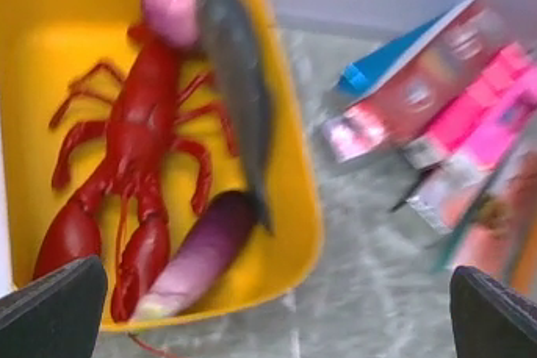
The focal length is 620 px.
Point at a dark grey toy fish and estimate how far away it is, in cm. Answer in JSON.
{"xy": [230, 44], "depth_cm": 46.8}
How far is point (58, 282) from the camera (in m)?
0.125
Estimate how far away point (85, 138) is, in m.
0.488
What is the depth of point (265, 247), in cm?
51.2
